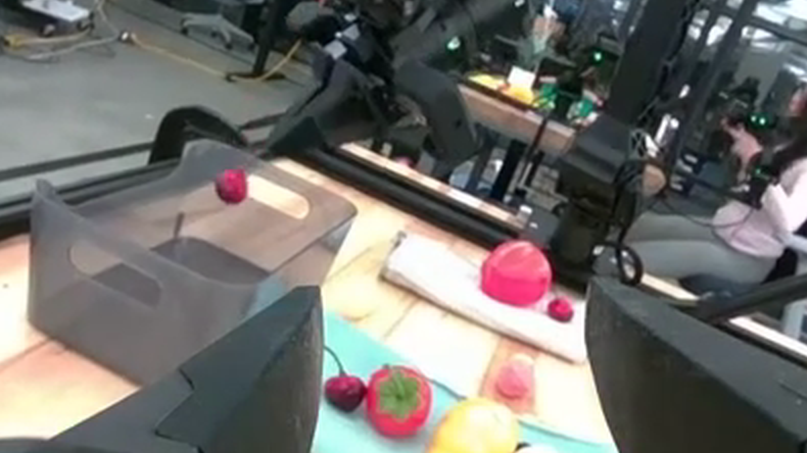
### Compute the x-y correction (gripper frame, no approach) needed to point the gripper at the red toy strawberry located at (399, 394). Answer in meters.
left by 0.006 meters, down by 0.178 meters

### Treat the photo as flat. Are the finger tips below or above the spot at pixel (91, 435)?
above

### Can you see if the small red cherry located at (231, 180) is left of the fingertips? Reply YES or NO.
YES

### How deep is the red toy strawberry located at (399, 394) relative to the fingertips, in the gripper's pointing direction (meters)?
0.218 meters

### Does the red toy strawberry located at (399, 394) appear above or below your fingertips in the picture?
below

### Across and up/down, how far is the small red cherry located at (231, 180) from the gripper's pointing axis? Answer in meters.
left by 0.135 meters, down by 0.109 meters

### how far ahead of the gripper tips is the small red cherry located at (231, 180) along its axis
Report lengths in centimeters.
39.2 centimeters

